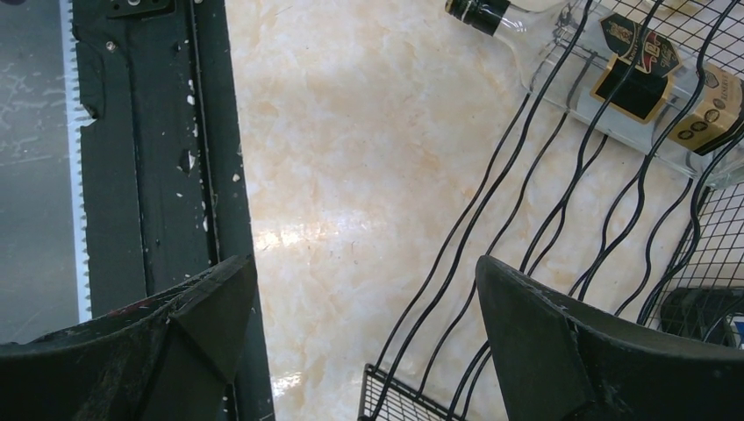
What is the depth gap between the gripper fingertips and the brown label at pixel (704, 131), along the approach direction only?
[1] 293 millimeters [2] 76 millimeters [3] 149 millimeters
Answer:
3
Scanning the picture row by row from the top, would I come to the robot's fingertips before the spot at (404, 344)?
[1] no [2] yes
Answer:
2
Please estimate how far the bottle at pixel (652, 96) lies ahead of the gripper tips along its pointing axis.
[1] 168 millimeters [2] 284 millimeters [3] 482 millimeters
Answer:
1
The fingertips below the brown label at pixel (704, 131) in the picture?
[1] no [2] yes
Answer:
2
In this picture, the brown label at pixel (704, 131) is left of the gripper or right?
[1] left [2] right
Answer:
2
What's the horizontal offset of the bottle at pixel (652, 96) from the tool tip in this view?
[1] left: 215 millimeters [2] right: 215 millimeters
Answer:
2
